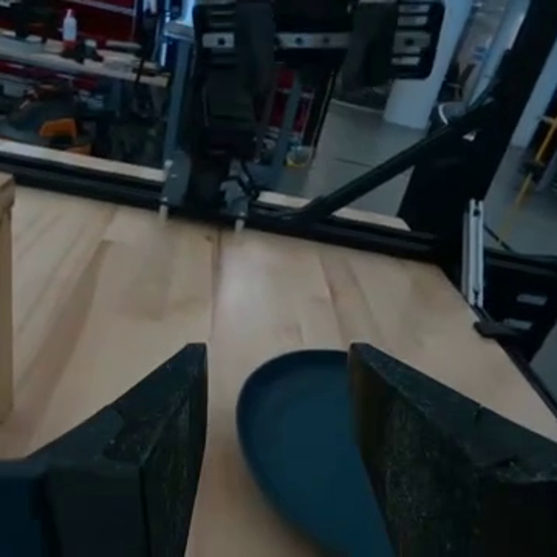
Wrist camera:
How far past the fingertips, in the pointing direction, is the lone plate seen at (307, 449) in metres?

approximately 0.199 metres

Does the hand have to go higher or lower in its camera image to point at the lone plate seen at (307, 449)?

down

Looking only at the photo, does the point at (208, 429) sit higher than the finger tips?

no

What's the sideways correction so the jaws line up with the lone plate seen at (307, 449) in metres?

0.037 metres right

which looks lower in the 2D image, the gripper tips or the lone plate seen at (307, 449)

the lone plate seen at (307, 449)

